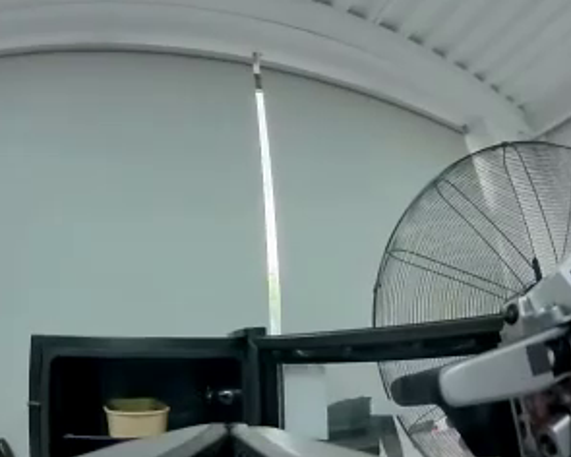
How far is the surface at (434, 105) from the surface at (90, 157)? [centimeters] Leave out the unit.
223
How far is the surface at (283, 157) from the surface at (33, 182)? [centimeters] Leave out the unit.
111
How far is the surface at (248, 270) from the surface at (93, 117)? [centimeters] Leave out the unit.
98
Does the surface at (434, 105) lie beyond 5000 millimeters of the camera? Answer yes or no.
No.
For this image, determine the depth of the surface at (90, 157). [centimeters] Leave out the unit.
106
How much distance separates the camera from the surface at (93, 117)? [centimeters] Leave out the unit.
113
